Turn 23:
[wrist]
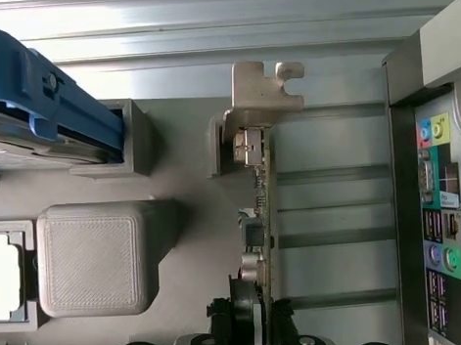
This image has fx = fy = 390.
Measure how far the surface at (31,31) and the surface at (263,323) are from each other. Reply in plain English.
approx 22.7 cm

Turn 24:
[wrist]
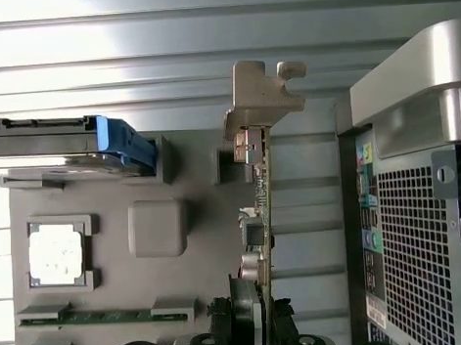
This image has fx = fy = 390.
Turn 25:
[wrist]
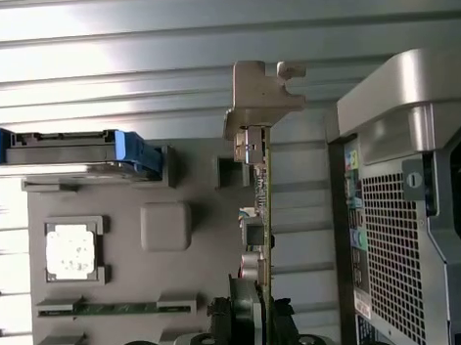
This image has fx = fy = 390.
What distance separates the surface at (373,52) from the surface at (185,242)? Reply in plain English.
Around 27.8 cm.

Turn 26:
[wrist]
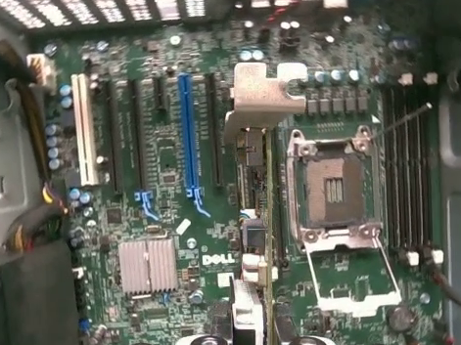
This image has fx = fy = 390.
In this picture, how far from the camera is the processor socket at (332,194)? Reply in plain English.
31.9 cm or so.

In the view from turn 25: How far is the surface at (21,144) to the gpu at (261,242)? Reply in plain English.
Roughly 15.2 cm.

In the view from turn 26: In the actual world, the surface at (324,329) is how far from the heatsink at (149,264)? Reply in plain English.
Roughly 15.3 cm in a straight line.

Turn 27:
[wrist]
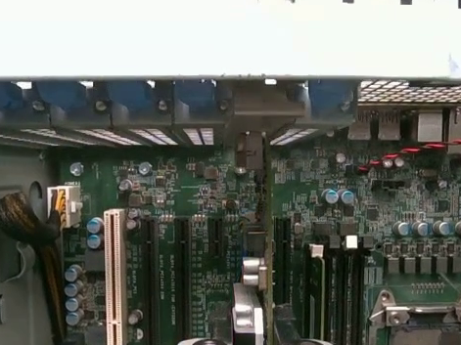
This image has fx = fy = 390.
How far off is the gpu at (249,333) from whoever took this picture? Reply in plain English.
I'd say 12.3 cm.

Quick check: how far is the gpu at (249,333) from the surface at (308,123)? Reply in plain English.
It's about 7.3 cm.

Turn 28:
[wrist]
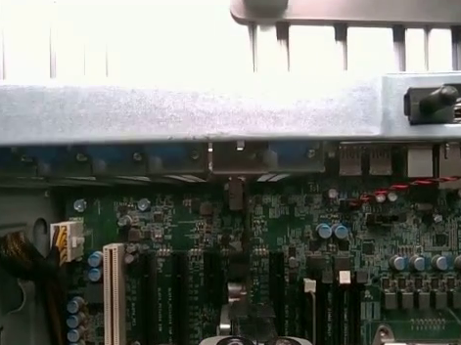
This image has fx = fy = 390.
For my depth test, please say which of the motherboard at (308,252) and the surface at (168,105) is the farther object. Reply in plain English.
I'd go with the motherboard at (308,252).

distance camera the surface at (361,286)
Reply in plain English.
Maybe 22.4 cm.

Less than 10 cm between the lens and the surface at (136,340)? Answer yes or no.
No.

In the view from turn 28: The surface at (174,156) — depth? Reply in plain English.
That's 13.4 cm.

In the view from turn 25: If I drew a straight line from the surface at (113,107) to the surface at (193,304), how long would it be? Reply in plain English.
Around 20.3 cm, point to point.

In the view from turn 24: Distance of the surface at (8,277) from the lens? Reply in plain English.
The surface at (8,277) sits about 33.5 cm away.

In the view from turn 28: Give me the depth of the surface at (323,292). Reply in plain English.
It's roughly 22.9 cm from the lens.

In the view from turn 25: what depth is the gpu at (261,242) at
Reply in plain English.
I'd say 15.7 cm.

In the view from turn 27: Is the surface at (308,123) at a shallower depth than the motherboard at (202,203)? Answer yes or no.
Yes.

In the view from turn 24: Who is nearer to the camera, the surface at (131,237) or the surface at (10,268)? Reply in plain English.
It looks like the surface at (131,237) is nearer.

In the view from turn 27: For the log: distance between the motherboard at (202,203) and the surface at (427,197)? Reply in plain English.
Straight line: 14.3 cm.

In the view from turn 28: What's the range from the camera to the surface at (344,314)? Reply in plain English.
Depth: 23.5 cm.

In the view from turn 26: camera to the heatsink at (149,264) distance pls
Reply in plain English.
The depth is 30.7 cm.

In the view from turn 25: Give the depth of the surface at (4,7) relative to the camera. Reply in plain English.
The surface at (4,7) sits about 38.6 cm away.

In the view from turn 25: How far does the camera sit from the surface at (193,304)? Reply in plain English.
Its depth is about 33.7 cm.

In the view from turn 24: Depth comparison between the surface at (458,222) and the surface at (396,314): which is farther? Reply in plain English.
It would be the surface at (396,314).

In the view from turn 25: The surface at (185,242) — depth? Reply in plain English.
Roughly 22.8 cm.

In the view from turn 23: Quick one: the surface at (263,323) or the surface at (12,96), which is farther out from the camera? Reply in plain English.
the surface at (263,323)

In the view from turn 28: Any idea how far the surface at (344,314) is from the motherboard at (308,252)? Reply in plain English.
Just about 4.4 cm.

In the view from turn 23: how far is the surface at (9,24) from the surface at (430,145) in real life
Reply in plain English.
Roughly 26.4 cm in a straight line.

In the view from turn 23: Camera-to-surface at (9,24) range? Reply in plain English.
I'd estimate 24.6 cm.

